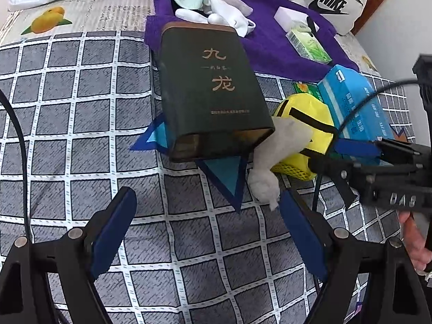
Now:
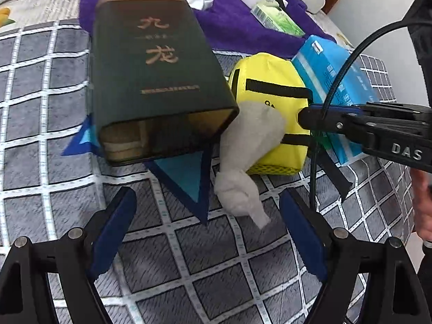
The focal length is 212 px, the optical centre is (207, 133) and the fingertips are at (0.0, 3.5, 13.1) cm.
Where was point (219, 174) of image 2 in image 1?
[252, 171]
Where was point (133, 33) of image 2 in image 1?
[199, 62]
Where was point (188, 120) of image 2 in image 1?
[235, 132]
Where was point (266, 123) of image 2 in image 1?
[289, 134]
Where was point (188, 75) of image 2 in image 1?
[241, 101]
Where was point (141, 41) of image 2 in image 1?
[206, 70]
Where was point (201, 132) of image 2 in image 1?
[242, 140]
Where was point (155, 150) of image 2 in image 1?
[204, 153]
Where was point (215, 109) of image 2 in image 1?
[258, 128]
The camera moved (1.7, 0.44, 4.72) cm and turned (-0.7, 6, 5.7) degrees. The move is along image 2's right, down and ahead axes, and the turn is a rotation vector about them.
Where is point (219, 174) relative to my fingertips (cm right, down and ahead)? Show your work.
In image 1: (252, 171)
Lens distortion: too large to triangulate
Estimated depth ≈ 13.9 cm
Right of the camera = (x − centre x) × depth / focal length = (219 − 207) × 13.9 / 212 = 0.8 cm
Down from the camera = (y − centre y) × depth / focal length = (174 − 133) × 13.9 / 212 = 2.7 cm
Offset = (right, down, depth) − fingertips = (0.8, 2.7, 13.9) − (0.0, 3.5, 13.1) = (0.8, -0.8, 0.8) cm
Between the fingers? maybe
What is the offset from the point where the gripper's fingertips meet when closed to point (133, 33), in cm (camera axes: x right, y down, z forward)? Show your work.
In image 1: (199, 62)
Lens distortion: too large to triangulate
Estimated depth ≈ 11.6 cm
Right of the camera ≈ -4.7 cm
Down from the camera ≈ -6.3 cm
Offset = (right, down, depth) − fingertips = (-4.7, -6.3, 11.6) − (0.0, 3.5, 13.1) = (-4.7, -9.8, -1.5) cm
Between the fingers? no
